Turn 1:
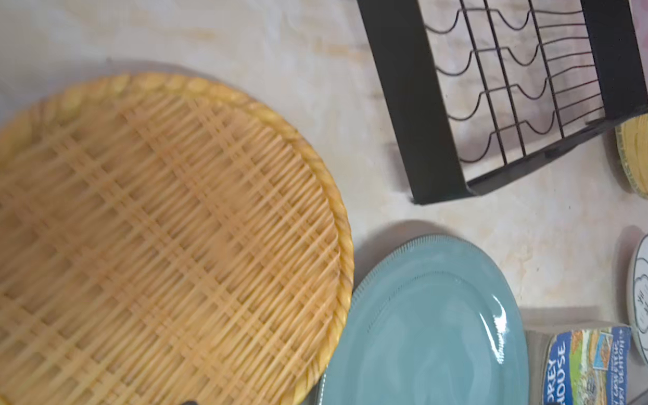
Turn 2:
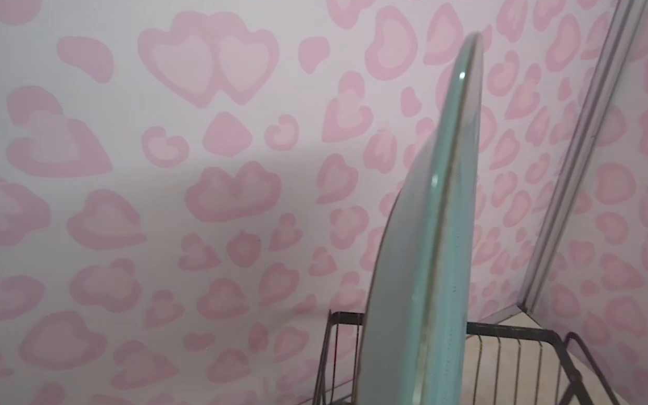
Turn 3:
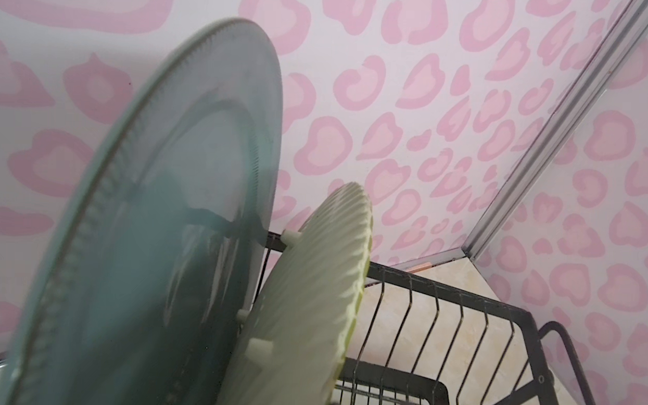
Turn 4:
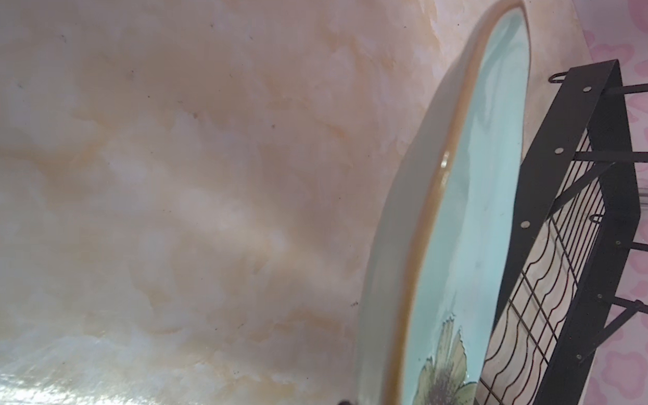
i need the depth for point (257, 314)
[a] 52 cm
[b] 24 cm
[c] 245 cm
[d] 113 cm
[b] 24 cm
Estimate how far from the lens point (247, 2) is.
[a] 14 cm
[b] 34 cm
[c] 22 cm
[c] 22 cm
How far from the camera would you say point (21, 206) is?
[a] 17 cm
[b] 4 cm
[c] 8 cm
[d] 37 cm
[a] 17 cm
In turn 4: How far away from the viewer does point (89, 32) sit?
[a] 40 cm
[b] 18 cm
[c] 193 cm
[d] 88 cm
[b] 18 cm
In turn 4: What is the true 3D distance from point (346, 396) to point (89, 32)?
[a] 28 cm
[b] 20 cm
[a] 28 cm
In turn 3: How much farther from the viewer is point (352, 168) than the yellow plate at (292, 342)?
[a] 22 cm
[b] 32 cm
[b] 32 cm
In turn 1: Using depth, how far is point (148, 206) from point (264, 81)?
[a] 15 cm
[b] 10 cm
[b] 10 cm
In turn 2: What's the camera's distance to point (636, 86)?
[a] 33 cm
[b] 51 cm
[b] 51 cm
